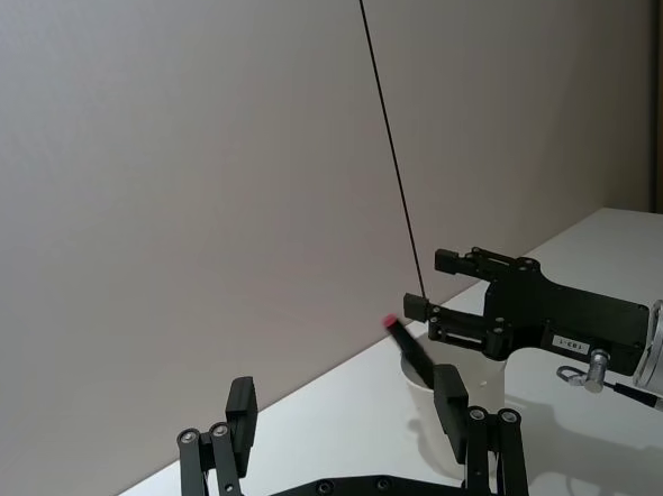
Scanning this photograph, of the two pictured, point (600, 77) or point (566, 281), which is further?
point (600, 77)

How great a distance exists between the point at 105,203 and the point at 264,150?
167mm

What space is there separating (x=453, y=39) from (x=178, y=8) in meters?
0.343

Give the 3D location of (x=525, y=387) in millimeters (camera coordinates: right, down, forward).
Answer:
(200, 145, 461)

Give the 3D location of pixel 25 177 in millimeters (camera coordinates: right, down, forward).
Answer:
(-264, -61, 374)

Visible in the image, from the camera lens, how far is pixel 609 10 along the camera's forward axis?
0.690 meters

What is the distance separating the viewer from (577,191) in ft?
2.465

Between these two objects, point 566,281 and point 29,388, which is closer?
point 29,388

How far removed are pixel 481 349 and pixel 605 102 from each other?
2.135 ft

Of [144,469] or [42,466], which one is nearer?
[42,466]

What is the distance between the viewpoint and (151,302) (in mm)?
449

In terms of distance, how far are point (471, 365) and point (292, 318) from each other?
0.221 meters

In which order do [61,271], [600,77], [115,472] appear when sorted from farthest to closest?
[600,77] > [115,472] > [61,271]

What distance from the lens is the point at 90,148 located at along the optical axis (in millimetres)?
394

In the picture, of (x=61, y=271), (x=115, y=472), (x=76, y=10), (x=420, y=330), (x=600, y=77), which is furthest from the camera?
(x=600, y=77)

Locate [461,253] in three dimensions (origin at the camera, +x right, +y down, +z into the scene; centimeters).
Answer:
(19.0, 0.7, 65.1)

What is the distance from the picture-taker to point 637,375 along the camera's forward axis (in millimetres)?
268

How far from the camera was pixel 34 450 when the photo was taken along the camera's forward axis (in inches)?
16.58

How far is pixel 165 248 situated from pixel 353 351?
0.278 m

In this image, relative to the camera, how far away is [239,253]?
48.6 cm

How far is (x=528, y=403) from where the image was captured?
0.440 metres

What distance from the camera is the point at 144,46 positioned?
0.399 m

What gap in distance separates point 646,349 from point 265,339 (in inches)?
14.75
